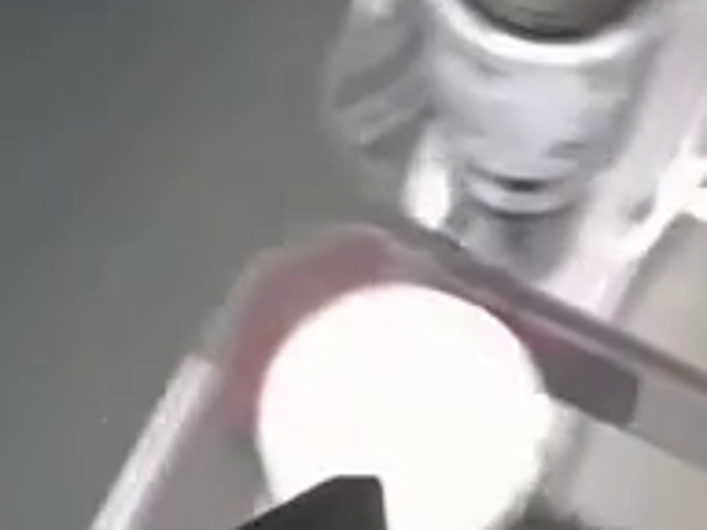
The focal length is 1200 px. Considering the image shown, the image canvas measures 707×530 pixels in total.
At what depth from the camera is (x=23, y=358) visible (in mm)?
408

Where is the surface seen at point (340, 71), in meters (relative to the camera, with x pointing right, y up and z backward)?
(-0.002, 0.064, -0.416)

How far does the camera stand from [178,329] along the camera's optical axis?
1.326 feet

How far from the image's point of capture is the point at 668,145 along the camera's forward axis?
1.311ft

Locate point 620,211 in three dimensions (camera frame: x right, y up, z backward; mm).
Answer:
(90, 18, -397)

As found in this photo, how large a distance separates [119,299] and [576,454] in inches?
6.06

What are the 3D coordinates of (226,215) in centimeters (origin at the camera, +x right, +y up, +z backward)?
(-3.8, 1.6, -41.0)

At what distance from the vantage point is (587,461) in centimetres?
38.3

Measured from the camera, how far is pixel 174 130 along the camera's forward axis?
0.418m

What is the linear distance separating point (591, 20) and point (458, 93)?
0.054 metres

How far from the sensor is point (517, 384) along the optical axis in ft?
0.891

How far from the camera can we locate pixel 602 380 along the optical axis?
0.387 metres

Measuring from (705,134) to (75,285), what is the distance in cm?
21.2

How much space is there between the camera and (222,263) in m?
0.407

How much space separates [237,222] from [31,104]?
0.250 ft

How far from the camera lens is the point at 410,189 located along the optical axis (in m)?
0.405
